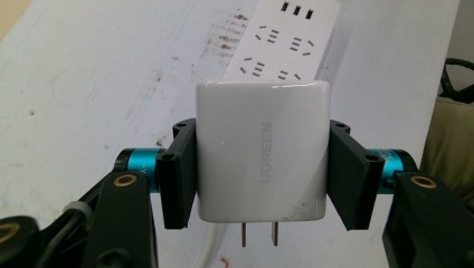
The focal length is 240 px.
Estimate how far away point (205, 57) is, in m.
0.284
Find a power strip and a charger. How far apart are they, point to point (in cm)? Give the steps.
Power strip: at (278, 53), depth ≈ 25.0 cm
Charger: at (262, 118), depth ≈ 8.9 cm
Offset across the image ≈ 8.5 cm
Depth offset = 25.0 - 8.9 = 16.1 cm
Total distance = √(offset across the image² + depth offset²) = √(8.5² + 16.1²) = 18.2 cm
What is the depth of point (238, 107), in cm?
8.8
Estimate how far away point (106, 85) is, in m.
0.280
